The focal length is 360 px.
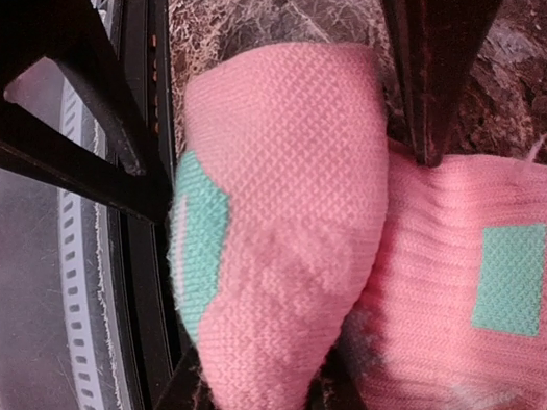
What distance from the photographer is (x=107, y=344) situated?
0.539 feet

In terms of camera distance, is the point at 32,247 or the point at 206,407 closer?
the point at 206,407

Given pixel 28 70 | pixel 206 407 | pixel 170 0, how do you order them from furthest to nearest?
pixel 28 70, pixel 170 0, pixel 206 407

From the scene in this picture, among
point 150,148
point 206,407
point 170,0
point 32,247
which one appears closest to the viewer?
point 206,407

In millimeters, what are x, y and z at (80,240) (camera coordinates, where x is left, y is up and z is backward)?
(114, -21, -190)

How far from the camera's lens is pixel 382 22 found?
0.10 metres

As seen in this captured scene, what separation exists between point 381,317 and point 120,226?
0.473 feet

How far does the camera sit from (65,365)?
19.8 centimetres

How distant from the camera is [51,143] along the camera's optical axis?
0.07m

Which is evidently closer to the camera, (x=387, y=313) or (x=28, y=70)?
(x=387, y=313)

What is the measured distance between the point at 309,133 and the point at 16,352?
380 mm

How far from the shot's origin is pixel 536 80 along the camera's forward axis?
73 mm

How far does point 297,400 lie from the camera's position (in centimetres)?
5.6

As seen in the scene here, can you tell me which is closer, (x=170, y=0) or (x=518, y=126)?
(x=518, y=126)

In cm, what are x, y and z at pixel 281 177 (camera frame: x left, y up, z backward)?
(-0.1, 0.5, -6.3)

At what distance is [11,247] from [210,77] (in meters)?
0.34

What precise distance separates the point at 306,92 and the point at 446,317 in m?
0.05

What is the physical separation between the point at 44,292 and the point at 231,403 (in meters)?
0.24

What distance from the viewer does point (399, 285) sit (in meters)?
0.07

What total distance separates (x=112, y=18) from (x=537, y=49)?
246mm

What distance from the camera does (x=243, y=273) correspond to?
60mm

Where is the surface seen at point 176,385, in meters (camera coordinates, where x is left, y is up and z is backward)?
(0.018, -0.034, -0.059)

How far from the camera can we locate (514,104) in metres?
0.08
